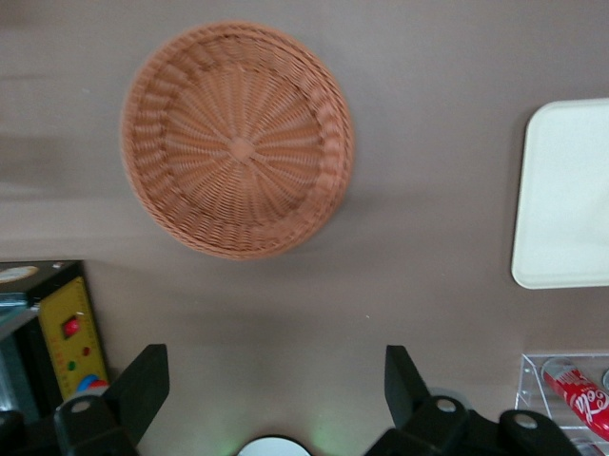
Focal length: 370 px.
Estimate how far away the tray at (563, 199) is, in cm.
53.5
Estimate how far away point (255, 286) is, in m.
0.582
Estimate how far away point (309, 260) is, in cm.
56.5
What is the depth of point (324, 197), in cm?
48.8
